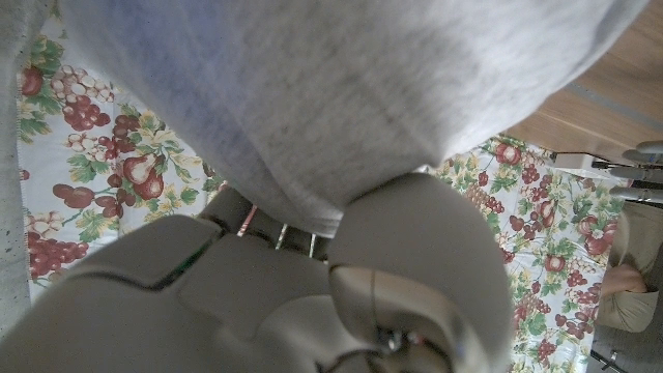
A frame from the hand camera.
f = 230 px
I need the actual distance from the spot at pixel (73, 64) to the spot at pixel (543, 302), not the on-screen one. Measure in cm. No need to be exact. They're about 138 cm apart.
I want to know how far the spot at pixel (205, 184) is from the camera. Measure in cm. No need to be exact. Looks like 50 cm.
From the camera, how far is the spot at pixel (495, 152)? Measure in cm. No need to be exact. Estimated at 68 cm.
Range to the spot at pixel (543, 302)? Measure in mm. 787 mm or so.
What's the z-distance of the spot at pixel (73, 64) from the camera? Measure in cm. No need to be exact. I'd estimate 42 cm.
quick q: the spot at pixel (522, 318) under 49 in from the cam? Yes
